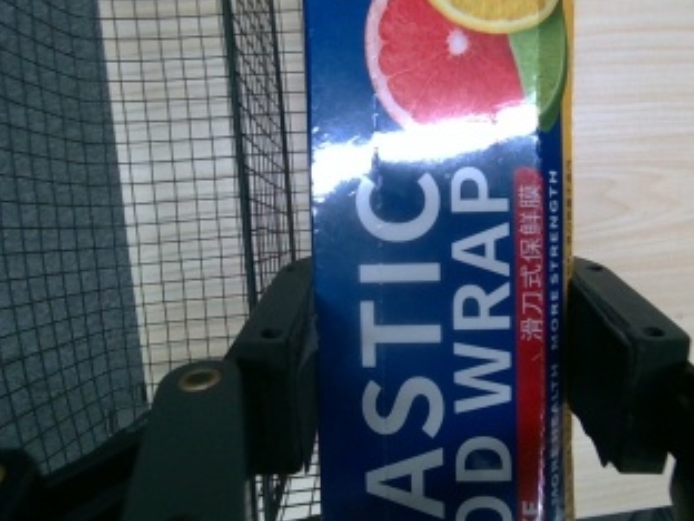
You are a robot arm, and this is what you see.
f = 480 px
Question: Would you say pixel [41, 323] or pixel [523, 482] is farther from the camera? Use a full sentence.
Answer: Comparing pixel [41, 323] with pixel [523, 482], the object at greater depth is pixel [41, 323].

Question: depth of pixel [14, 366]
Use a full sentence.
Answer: Seen from the camera, pixel [14, 366] lies at a depth of 106.2 cm.

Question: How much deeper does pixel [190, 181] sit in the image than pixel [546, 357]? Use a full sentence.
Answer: Seen from the camera, pixel [190, 181] lies further off than pixel [546, 357] by about 27.4 cm.

